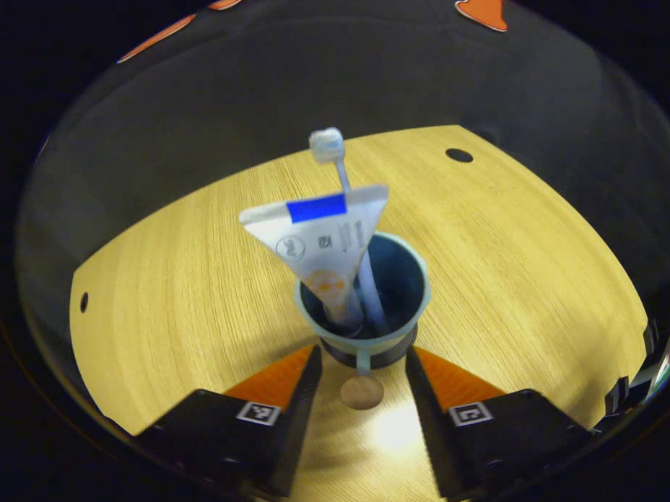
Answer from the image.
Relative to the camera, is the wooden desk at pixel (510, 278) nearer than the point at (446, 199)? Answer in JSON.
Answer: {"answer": true}
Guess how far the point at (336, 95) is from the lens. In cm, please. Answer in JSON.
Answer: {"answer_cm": 28.7}
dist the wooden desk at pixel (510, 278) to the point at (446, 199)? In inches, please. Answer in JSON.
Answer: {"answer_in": 6.5}
